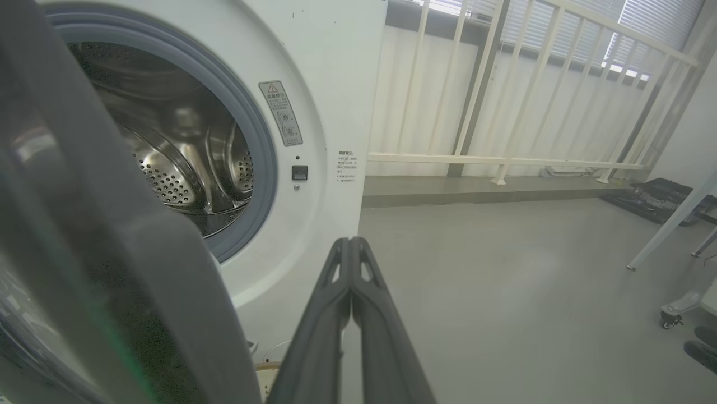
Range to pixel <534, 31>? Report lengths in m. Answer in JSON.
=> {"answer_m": 1.22}
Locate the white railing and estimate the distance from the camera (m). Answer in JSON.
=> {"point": [503, 161], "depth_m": 1.51}
